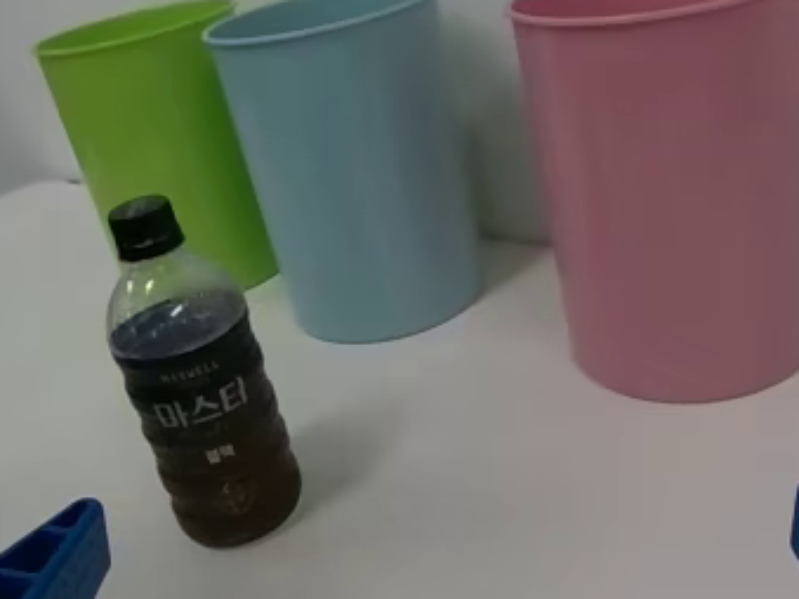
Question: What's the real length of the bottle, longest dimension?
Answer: approximately 182 mm

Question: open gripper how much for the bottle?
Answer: approximately 64 mm

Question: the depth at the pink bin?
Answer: approximately 453 mm

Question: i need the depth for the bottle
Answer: approximately 431 mm

